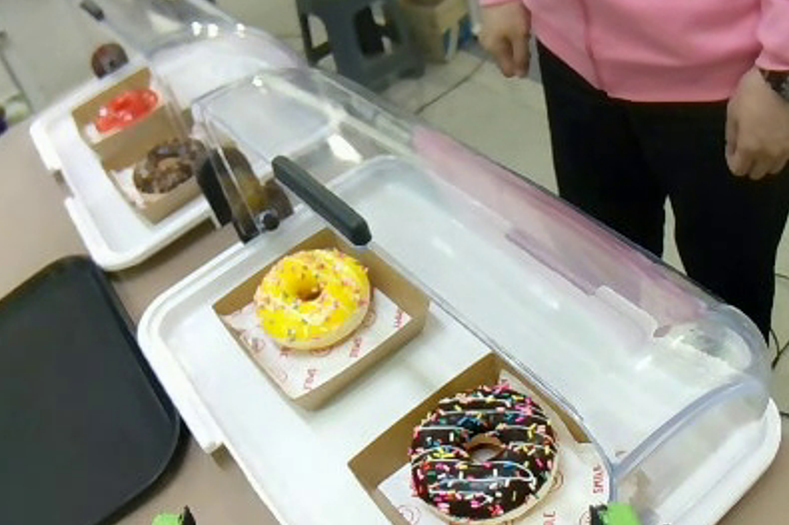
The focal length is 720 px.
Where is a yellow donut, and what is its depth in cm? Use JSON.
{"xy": [312, 296], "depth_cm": 58.0}
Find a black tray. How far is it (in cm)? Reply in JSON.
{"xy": [46, 426], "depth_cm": 57.6}
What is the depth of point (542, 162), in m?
2.108
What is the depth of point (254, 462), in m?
0.506
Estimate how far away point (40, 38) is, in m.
3.282
